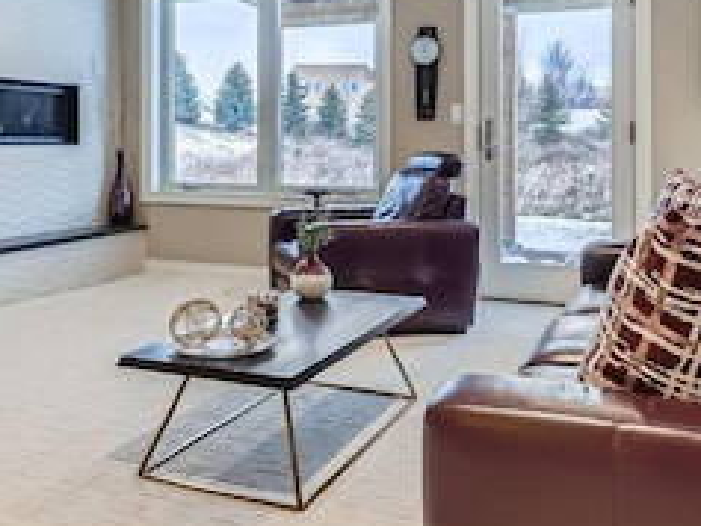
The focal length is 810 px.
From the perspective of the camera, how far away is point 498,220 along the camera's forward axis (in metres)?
5.12

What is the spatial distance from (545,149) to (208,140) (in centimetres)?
254

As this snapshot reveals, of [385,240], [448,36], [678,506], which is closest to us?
[678,506]

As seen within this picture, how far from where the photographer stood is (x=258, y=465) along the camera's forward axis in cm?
261

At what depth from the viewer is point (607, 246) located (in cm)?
340

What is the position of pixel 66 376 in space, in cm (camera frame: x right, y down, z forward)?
(-121, 46, 349)

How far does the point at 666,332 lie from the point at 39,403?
8.23ft

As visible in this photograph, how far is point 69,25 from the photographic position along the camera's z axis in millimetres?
5606

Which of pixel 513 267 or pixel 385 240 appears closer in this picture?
pixel 385 240

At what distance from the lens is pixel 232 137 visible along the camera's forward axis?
599 centimetres

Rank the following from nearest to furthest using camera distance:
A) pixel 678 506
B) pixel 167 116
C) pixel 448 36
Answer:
pixel 678 506, pixel 448 36, pixel 167 116

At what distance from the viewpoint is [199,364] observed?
2283 mm

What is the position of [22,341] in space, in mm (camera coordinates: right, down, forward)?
(-1637, 371, 4076)

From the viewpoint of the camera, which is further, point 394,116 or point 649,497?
point 394,116

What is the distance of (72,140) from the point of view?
580 cm

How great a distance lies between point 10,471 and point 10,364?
1230mm

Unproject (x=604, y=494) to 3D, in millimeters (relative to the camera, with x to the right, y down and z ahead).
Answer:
(370, 331, 1256)

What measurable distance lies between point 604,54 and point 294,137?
7.19 ft

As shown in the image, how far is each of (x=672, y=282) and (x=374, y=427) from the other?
5.63ft

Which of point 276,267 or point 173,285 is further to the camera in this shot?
point 173,285

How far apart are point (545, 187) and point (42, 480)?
3495 mm

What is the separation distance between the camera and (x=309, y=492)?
242 cm

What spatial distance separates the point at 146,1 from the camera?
5.98 metres
